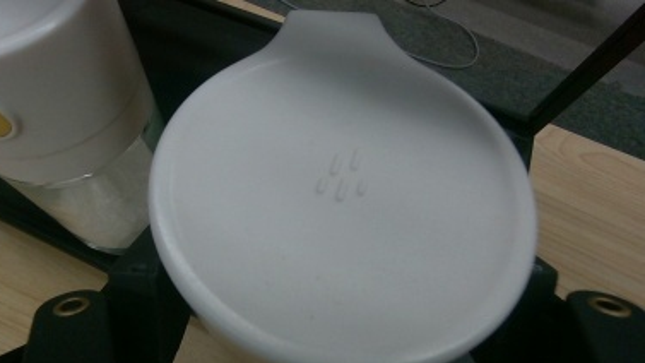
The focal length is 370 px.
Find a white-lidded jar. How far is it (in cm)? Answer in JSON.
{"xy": [36, 98], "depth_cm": 8.8}
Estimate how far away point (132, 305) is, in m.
0.069
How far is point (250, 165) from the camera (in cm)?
7.1
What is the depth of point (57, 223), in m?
0.192
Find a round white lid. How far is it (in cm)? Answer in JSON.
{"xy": [344, 218], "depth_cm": 6.7}
